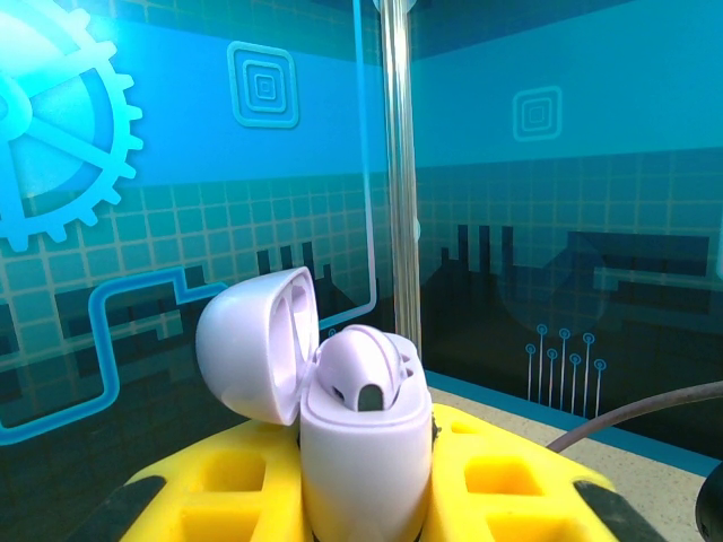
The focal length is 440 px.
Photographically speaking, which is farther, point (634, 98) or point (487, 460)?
point (634, 98)

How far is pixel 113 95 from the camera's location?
507mm

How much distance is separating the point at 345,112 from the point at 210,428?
552mm

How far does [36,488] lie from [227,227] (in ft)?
1.233

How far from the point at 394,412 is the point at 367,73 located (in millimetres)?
818

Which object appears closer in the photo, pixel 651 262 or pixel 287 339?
pixel 287 339

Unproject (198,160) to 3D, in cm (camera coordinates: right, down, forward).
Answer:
(-21.8, -14.7, 58.6)

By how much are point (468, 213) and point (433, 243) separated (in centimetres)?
9.7

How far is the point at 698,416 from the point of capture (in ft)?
1.947

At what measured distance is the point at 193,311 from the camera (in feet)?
1.969

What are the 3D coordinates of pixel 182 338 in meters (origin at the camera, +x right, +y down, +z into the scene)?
(-0.242, 0.092, 0.591)

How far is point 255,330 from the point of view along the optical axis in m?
0.062

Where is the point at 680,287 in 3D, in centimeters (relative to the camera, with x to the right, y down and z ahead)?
(42.6, 2.3, 58.0)

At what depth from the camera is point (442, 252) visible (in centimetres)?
83.9

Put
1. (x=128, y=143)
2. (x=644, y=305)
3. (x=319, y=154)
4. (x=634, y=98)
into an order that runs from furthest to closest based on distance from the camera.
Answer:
(x=319, y=154)
(x=644, y=305)
(x=634, y=98)
(x=128, y=143)

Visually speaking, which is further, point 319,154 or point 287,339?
point 319,154

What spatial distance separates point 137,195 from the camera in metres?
0.536

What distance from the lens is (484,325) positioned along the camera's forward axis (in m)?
0.805

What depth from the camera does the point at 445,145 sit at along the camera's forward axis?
31.02 inches

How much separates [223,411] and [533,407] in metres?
0.507

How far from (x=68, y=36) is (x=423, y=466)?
0.594 m

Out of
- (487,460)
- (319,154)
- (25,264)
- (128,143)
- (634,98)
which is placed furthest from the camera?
(319,154)

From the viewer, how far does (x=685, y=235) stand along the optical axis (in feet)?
1.859
